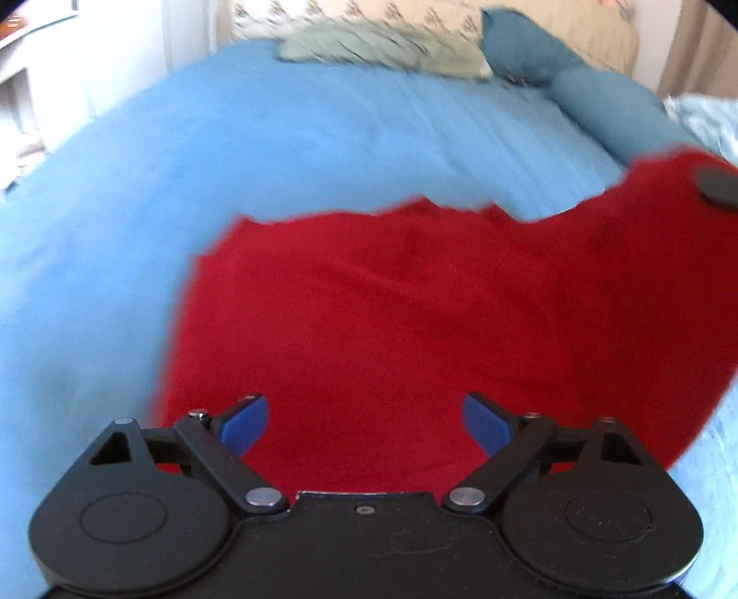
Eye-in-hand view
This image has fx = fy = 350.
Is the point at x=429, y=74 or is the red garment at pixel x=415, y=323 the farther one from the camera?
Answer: the point at x=429, y=74
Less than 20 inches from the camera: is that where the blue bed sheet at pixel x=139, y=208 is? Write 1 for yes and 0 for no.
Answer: 1
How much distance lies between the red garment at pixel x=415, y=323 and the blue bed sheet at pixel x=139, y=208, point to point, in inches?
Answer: 11.8 inches
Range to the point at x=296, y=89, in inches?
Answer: 21.9 inches
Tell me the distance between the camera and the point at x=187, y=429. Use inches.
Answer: 3.4 inches
